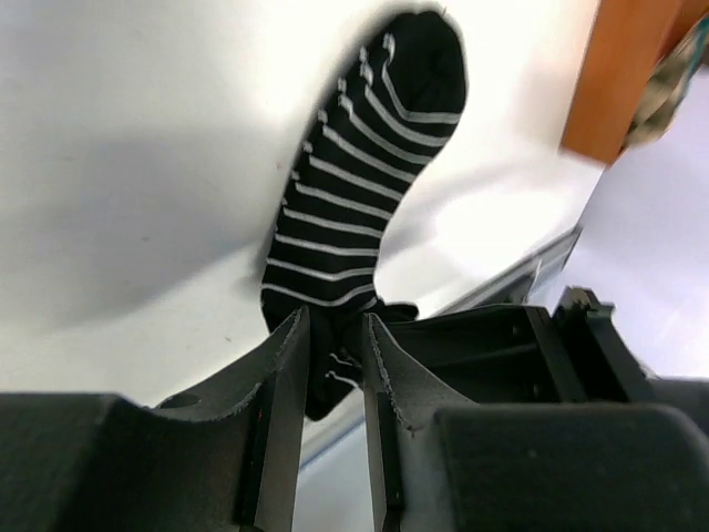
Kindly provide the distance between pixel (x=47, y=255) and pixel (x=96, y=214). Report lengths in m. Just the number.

0.017

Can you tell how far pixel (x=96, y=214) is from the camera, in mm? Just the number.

125

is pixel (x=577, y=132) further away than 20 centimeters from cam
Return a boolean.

True

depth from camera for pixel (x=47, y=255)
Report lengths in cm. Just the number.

12.1

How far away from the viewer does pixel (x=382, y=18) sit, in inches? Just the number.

6.6

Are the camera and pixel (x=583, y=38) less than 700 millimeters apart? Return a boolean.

True

